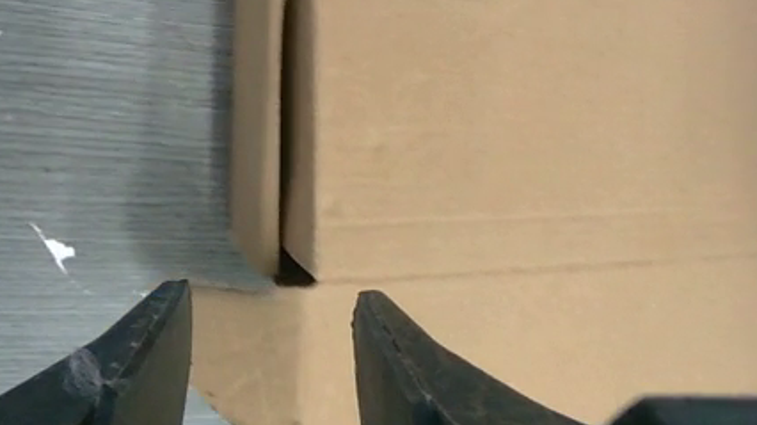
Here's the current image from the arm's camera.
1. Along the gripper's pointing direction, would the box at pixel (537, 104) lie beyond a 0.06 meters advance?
yes
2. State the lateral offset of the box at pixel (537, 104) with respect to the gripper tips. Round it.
right: 9 centimeters
